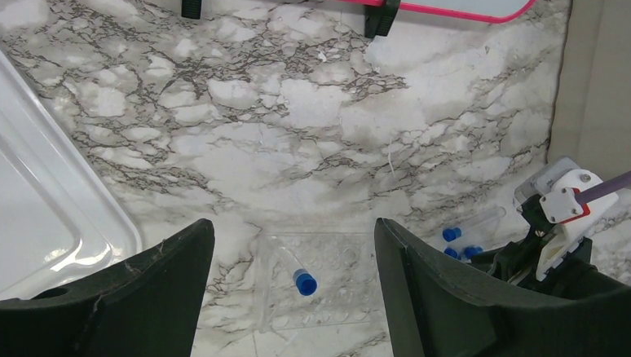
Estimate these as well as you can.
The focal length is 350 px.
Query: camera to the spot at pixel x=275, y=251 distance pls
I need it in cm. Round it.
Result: Around 32 centimeters
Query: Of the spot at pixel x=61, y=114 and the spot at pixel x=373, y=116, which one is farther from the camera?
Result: The spot at pixel x=373, y=116
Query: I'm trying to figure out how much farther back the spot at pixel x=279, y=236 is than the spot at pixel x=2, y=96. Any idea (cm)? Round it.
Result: Around 10 centimeters
